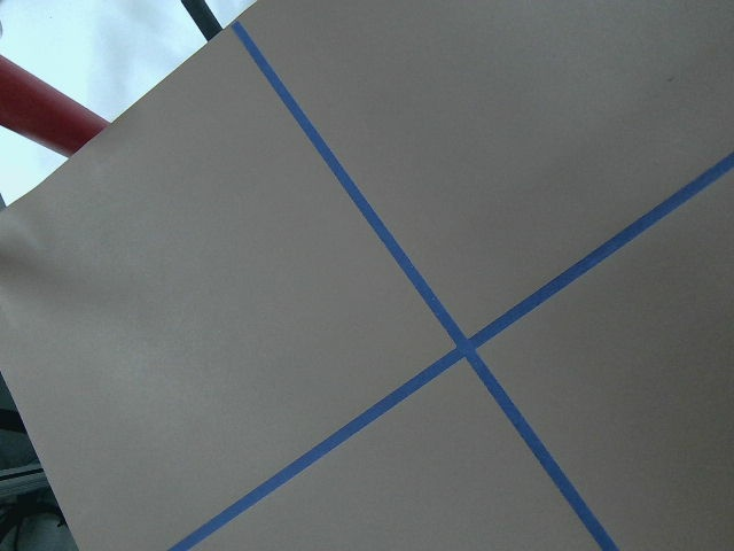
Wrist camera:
Of the spot at pixel (205,33) and the spot at pixel (305,450), the one nearer the lens is the spot at pixel (305,450).
By my estimate, the spot at pixel (112,380) is 50.7 cm from the camera.
The depth of the spot at pixel (79,324) is 52.7 cm.
The estimated depth of the spot at pixel (572,325) from the camera is 41.2 cm.
The z-distance from the camera to the spot at pixel (303,126) is 50.0 cm.
Seen from the camera, the spot at pixel (396,354) lies at a depth of 44.3 cm.
